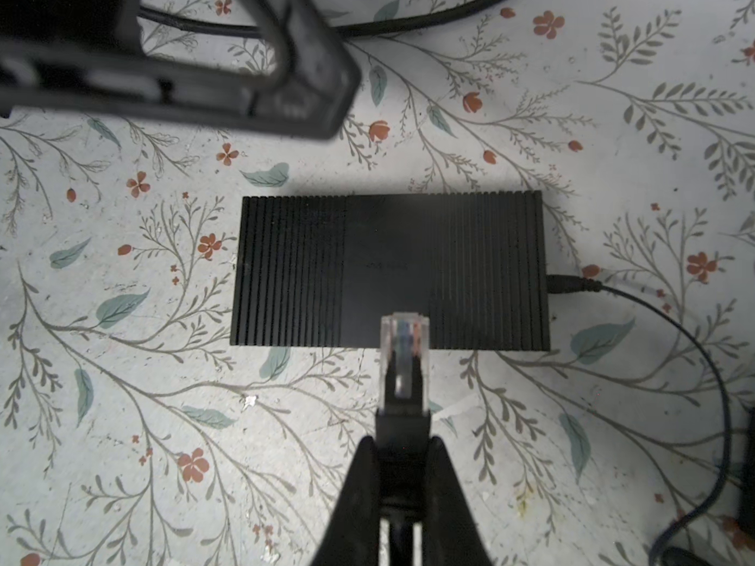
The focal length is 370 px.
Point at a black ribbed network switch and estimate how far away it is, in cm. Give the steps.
Pixel: (340, 262)
Edges: (236, 271), (545, 271)
Span in the image = 545 - 236 = 309 px
Actual span ≈ 13.9 cm
Distance = focal length × actual span / span in the image = 370 × 13.9 / 309 = 16.6 cm
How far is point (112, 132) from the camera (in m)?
0.220
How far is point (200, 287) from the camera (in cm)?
19.7
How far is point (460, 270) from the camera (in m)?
0.159
